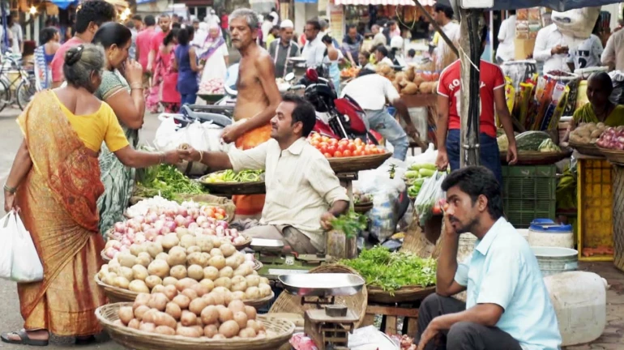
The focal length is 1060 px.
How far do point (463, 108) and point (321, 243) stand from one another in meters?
1.29

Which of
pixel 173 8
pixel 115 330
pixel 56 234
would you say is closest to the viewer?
pixel 115 330

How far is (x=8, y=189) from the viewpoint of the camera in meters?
6.27

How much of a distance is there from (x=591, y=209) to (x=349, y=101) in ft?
9.91

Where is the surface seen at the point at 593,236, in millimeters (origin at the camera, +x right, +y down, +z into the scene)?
(2325, 512, 8734)

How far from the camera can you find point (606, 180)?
866cm

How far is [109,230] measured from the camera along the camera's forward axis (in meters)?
6.63

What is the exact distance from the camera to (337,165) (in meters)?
8.27

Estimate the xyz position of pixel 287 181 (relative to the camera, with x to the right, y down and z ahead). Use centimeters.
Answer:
(-16, 5, 695)

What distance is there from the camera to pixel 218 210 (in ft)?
23.8

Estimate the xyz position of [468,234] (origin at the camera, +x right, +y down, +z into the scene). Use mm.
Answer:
(994, 378, 6707)

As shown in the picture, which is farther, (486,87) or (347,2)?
(347,2)

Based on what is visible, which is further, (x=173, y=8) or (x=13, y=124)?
(x=173, y=8)

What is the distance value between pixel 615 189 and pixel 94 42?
13.4 ft

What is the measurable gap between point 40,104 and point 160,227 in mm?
1023

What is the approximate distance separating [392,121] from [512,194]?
4.07 m

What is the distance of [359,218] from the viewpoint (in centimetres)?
664

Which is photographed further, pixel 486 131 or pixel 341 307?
pixel 486 131

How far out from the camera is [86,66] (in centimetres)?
622

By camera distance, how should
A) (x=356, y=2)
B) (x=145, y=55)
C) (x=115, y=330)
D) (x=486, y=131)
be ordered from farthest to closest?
1. (x=145, y=55)
2. (x=356, y=2)
3. (x=486, y=131)
4. (x=115, y=330)

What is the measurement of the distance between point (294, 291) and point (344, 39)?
914 inches

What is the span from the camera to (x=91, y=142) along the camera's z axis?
6309mm

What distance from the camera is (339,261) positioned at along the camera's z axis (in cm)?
650
